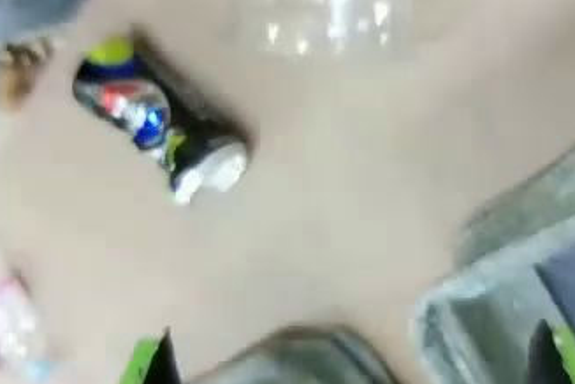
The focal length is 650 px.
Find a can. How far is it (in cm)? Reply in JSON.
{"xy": [123, 83], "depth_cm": 36.3}
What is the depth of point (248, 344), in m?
0.456
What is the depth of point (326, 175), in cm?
35.9
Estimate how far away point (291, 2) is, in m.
0.329
